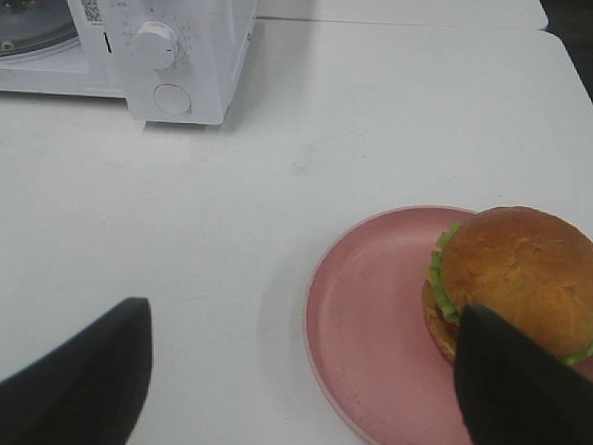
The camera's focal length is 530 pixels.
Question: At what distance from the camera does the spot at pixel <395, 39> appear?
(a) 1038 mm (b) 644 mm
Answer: b

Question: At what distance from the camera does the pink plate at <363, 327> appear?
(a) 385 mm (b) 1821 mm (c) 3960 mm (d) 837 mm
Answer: a

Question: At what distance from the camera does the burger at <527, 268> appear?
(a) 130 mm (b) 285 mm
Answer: b

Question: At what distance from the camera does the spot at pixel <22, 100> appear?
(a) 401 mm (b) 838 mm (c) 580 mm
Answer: c

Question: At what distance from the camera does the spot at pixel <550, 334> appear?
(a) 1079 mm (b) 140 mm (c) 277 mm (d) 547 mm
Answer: c

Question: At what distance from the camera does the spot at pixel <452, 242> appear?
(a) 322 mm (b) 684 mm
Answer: a

